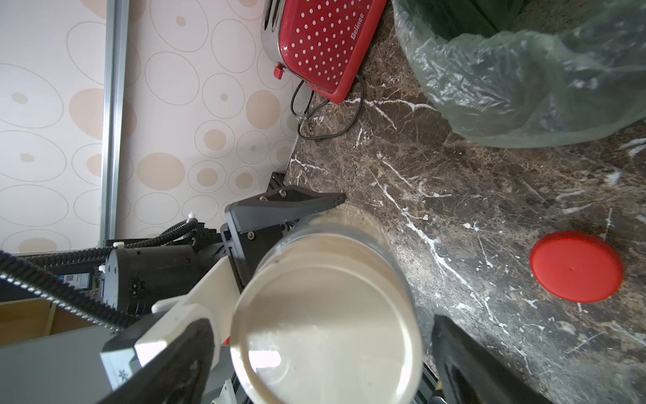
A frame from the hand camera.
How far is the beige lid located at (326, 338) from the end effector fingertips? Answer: 0.2 inches in a straight line.
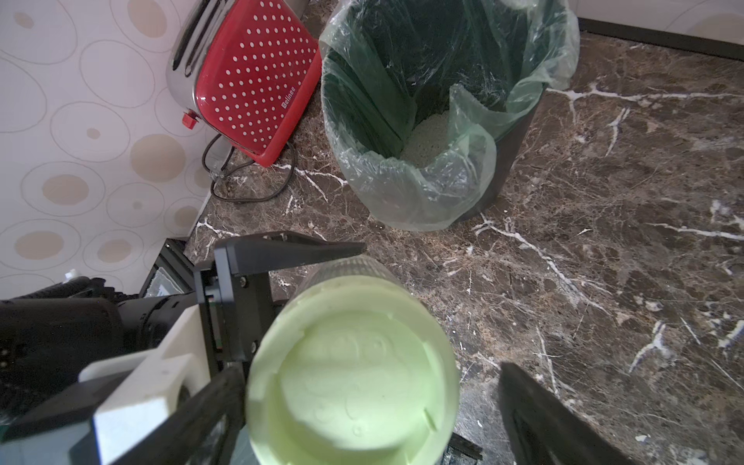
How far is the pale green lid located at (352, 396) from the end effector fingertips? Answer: 0.4 inches in a straight line.
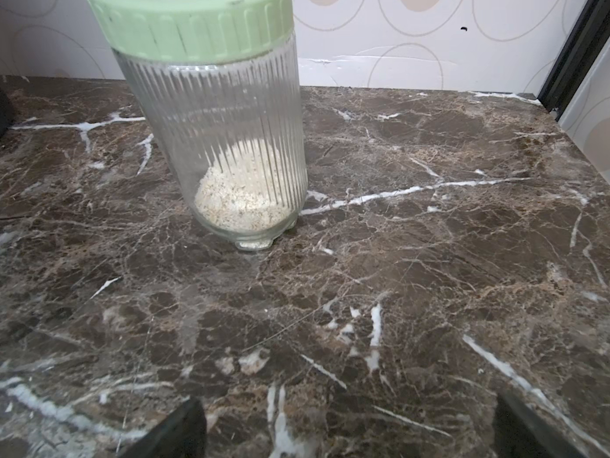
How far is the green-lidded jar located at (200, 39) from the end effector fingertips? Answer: 5.2 inches in a straight line.
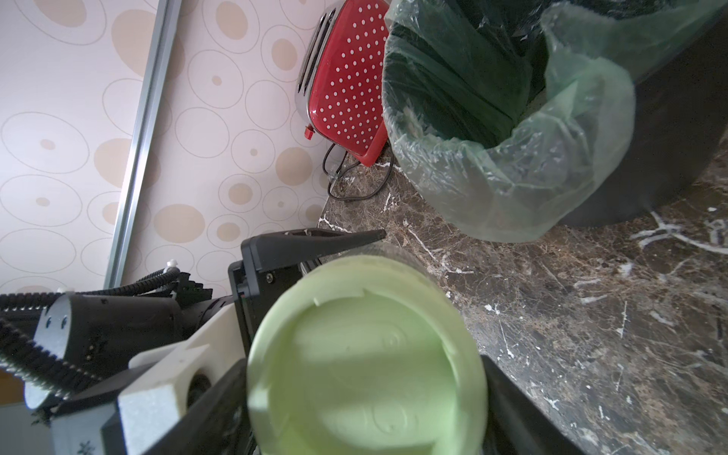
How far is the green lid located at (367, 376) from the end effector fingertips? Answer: 0.7 inches in a straight line.
